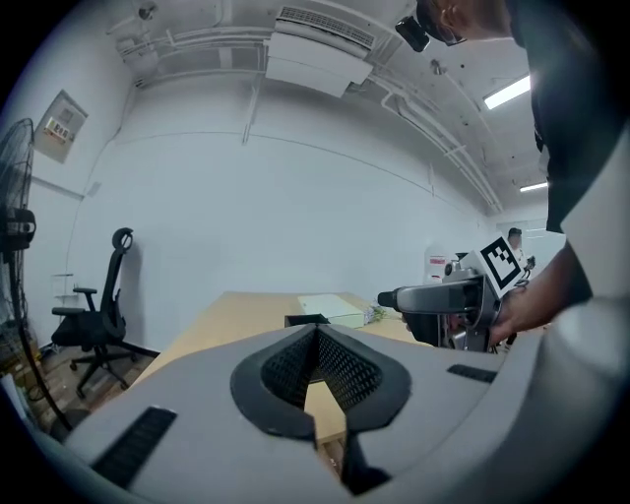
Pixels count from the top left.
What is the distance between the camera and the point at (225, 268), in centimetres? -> about 103.7 centimetres
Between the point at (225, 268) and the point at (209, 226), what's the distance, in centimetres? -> about 35.0 centimetres
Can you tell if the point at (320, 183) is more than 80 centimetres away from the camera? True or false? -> true
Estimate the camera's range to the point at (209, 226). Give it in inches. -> about 39.5 inches
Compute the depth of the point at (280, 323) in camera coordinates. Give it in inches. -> about 22.9 inches
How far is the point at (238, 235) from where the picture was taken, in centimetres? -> about 107.5 centimetres
